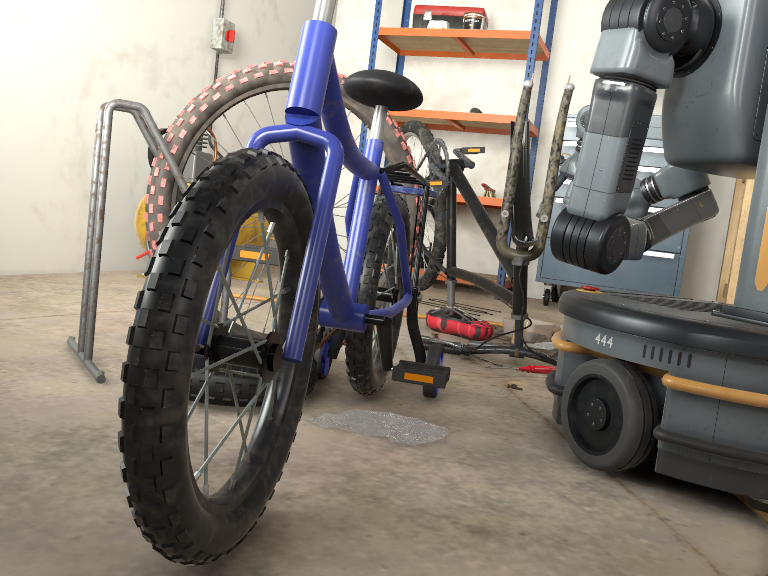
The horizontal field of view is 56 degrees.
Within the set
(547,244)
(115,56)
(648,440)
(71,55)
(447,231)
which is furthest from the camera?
(547,244)

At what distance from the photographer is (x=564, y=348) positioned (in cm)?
121.2

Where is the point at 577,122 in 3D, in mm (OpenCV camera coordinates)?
(517, -442, 1920)

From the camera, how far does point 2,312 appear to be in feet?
5.90

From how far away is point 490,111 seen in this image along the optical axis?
4155 mm

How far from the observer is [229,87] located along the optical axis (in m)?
1.44

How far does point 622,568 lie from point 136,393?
0.57 meters

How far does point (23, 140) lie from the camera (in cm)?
244.7

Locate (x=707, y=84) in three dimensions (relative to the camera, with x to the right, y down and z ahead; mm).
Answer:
(510, -321, 1133)

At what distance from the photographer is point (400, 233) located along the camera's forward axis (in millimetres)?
1256

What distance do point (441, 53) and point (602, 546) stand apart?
3.79 meters

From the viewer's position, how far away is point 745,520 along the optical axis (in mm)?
981

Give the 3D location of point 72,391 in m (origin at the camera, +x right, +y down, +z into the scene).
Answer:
(-0.520, 0.173, 1.198)

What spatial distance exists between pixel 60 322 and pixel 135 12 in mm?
1616

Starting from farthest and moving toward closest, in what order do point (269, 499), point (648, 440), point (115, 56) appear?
point (115, 56) → point (648, 440) → point (269, 499)

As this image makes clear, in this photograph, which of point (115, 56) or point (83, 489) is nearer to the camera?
point (83, 489)

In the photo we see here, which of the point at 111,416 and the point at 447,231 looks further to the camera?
the point at 447,231

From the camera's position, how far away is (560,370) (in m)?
1.24

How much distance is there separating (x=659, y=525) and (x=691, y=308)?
409mm

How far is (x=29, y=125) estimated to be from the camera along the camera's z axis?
2.46 m

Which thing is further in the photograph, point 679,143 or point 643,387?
point 679,143

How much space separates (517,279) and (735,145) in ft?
2.85

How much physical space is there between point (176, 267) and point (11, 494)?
0.43m
